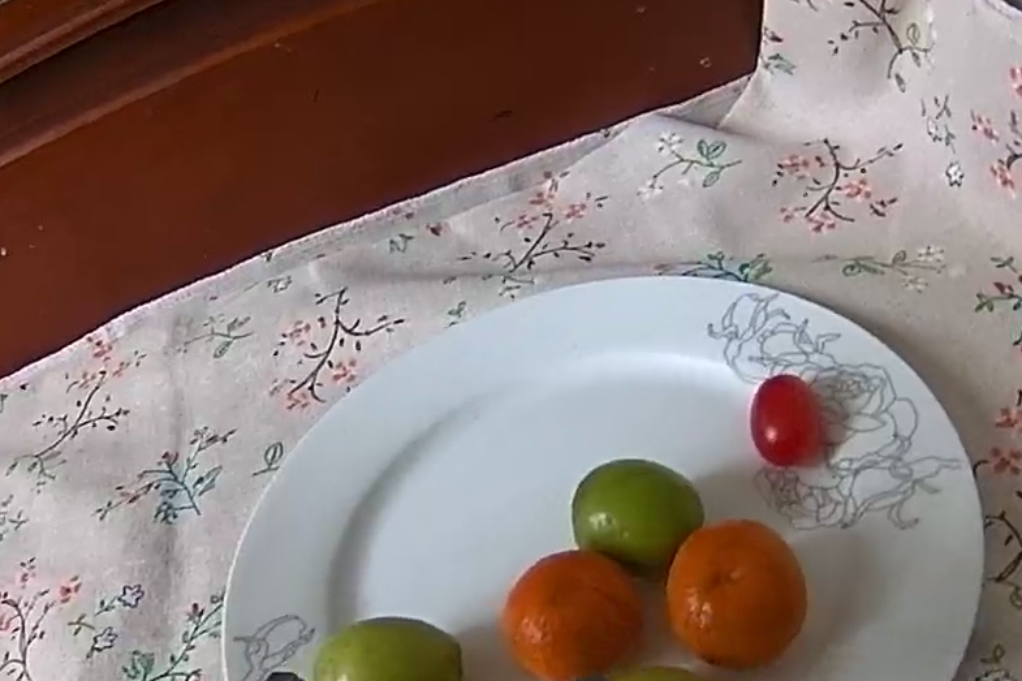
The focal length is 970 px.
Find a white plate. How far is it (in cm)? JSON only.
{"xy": [444, 481], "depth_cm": 29.4}
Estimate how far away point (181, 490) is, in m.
0.344
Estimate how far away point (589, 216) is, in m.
0.373
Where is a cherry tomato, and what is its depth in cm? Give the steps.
Pixel: (785, 417)
Edge pixels: (777, 375), (798, 468)
Apparent size = √((798 - 777)² + (468 - 375)²) = 95 px
Real size ≈ 2.6 cm
Distance = focal length · real size / apparent size = 970 · 2.6 / 95 = 26.5 cm
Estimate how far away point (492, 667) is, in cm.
24.3
